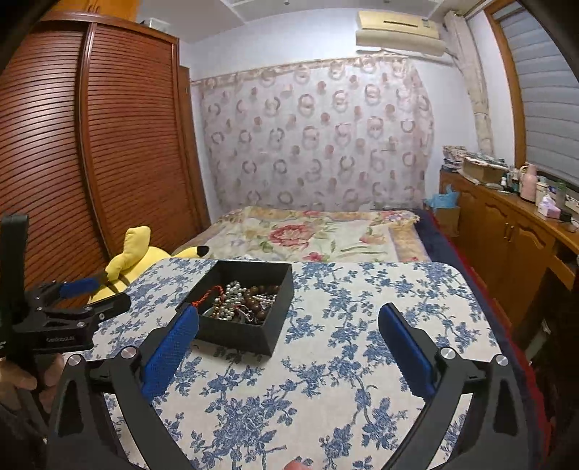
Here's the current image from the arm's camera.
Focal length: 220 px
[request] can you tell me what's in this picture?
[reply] a dark tray of beads and a red cord sits on a floral cloth, with gripper jaws in front and a curtain, wooden cabinets and a yellow plush-looking thing behind.
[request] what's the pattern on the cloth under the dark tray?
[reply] blue flowers on white
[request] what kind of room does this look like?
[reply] bedroom
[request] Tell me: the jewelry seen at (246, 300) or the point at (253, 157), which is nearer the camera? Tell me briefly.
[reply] Closer: the jewelry seen at (246, 300)
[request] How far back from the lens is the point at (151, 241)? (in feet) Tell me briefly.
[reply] About 3.4 feet.
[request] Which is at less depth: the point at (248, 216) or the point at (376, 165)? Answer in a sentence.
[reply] That would be the point at (248, 216).
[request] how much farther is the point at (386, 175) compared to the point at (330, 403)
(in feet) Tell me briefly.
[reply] Roughly 5.7 feet farther from the camera.
